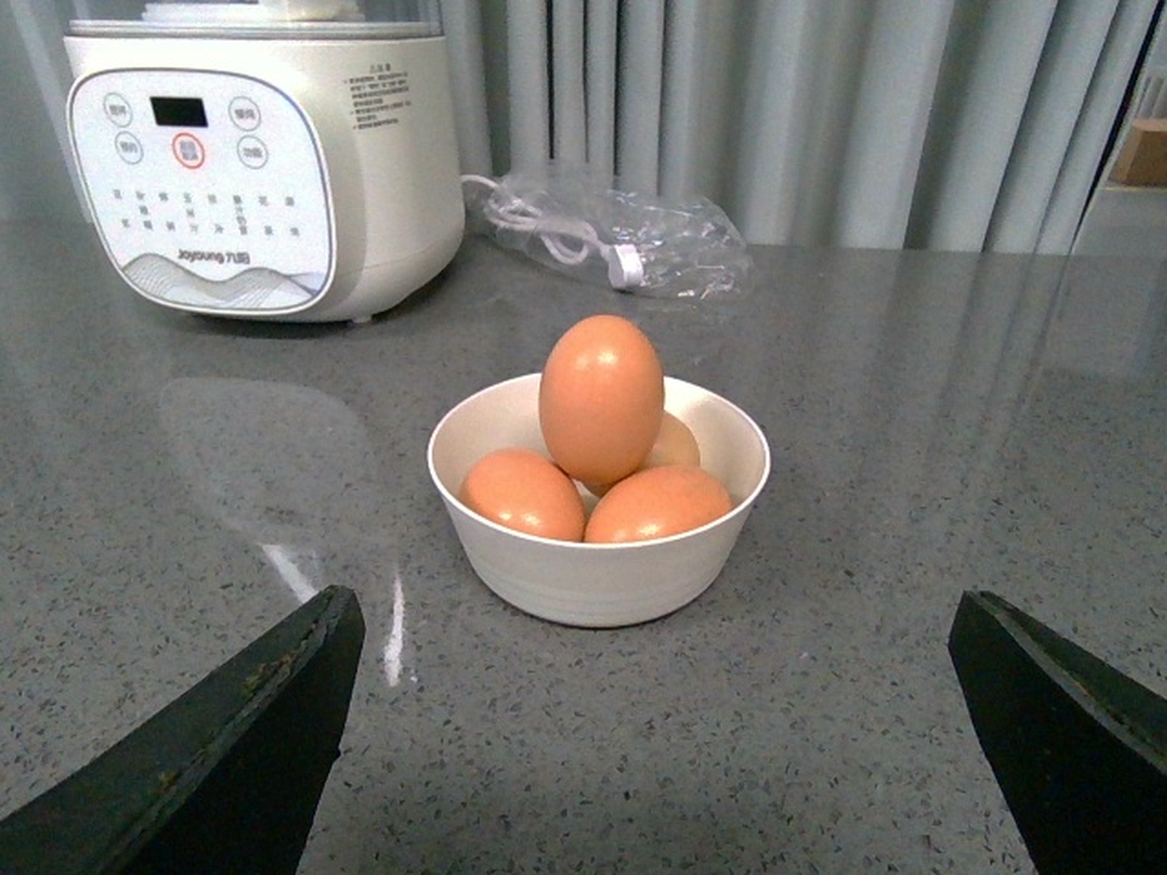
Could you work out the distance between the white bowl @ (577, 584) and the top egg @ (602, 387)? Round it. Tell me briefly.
0.06 m or so.

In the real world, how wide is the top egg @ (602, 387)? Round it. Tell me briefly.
Around 0.04 m, I'd say.

